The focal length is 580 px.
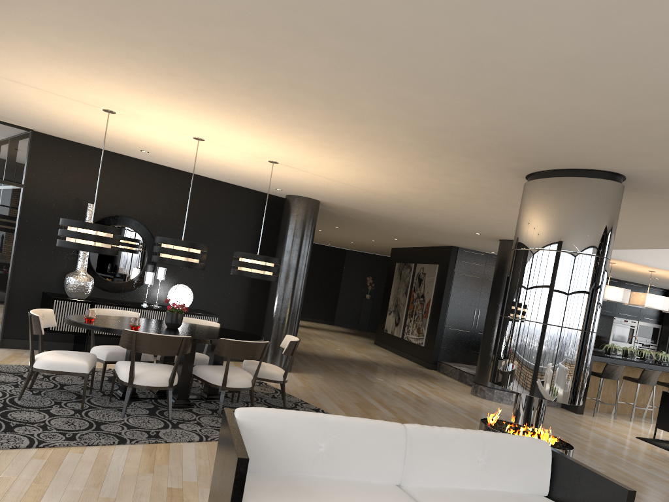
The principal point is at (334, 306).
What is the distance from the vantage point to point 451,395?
9.64 m

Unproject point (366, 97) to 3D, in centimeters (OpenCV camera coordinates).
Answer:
(20, -135, 373)

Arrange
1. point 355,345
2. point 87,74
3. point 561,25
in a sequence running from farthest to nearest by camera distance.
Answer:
1. point 355,345
2. point 87,74
3. point 561,25

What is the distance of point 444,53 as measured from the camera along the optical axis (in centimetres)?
286

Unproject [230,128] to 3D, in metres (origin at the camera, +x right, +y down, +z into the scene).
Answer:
(-0.94, -1.61, 5.22)

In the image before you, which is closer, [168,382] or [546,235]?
[546,235]

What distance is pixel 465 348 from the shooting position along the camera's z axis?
12.7m

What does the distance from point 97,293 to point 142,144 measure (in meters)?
2.23

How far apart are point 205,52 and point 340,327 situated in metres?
17.0

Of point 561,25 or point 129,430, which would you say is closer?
point 561,25

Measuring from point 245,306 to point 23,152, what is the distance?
3736 millimetres

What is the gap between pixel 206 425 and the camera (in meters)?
5.34

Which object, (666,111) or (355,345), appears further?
(355,345)

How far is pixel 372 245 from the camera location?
16.5 m

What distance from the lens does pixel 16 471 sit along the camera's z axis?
3.66 m

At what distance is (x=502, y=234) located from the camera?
30.3ft

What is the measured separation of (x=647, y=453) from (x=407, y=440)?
230 inches

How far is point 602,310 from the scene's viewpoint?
13566 mm

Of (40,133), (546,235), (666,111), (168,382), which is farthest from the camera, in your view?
(40,133)

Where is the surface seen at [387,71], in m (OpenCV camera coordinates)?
(0.29, -1.31, 3.22)

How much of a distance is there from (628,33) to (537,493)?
8.13 ft

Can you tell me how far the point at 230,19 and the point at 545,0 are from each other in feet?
4.97

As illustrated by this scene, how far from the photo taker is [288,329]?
8.96 metres
